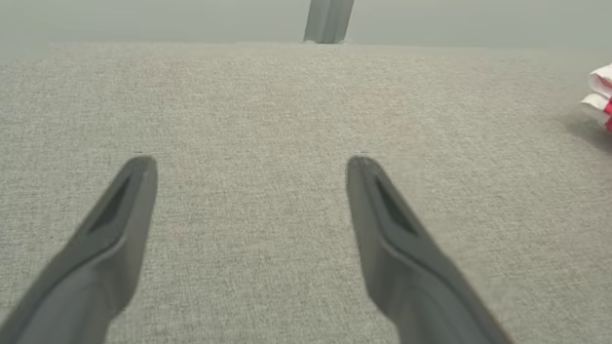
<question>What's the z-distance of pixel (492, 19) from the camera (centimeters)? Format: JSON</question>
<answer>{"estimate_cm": 86}</answer>
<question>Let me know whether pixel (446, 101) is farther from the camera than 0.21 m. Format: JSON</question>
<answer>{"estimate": true}</answer>
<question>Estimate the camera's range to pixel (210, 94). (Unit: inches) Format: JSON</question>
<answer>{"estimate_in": 13}</answer>
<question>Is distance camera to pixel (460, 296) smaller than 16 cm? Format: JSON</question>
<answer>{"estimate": true}</answer>
